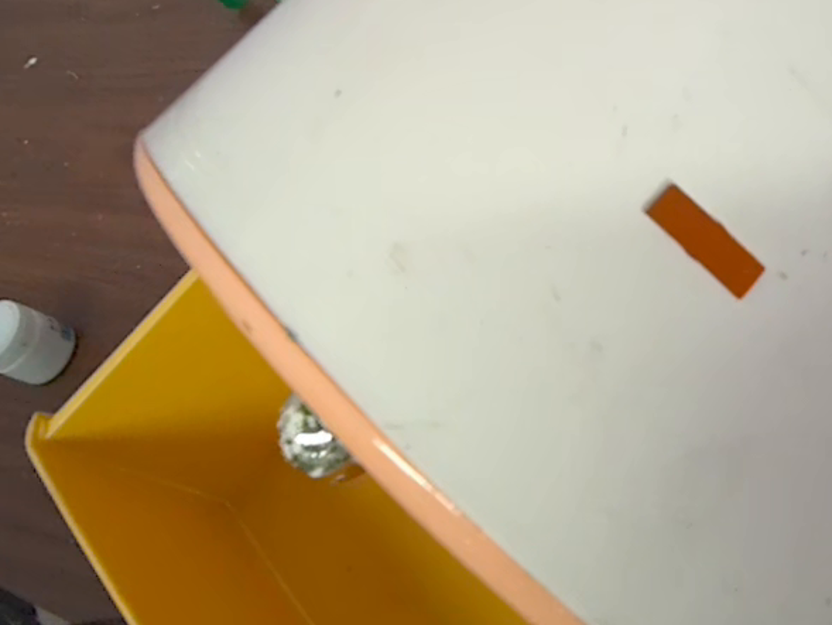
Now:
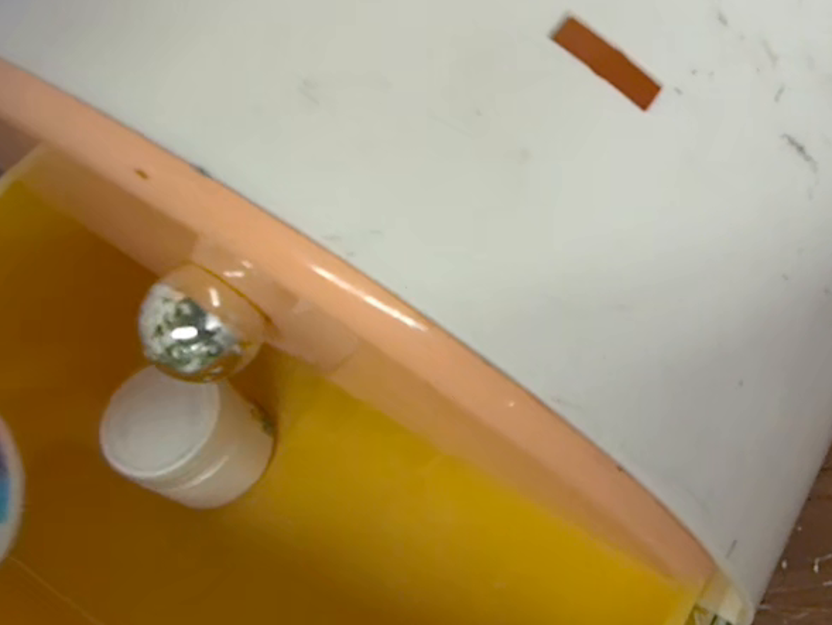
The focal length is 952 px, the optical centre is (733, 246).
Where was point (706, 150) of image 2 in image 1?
[810, 343]
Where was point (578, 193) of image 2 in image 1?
[651, 391]
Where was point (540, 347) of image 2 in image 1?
[589, 559]
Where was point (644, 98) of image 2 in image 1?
[742, 283]
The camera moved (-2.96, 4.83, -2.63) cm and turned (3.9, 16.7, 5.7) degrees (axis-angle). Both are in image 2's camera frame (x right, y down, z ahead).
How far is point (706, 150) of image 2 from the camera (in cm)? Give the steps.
In image 1: (810, 343)
Lens distortion: small
Corrected for the turn = (810, 343) rotated by (-3.9, -16.7, -5.7) degrees = (542, 417)
Shift in y = 417 − 150 = 267 px
Pixels from centre = 417 − 246 = 171 px
Depth = (focal length × move down − pixels from centre × move ahead) ÷ shift = (952 × 4.83 − 171 × (-2.63)) ÷ 267 = (4598.16 − (-449.73)) ÷ 267 = 5047.89 ÷ 267 = 18.9 cm
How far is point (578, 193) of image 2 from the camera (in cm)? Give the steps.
In image 1: (651, 391)
Lens distortion: small, but non-square pixels can throw off triangulation
Depth by eye ≈ 18.2 cm
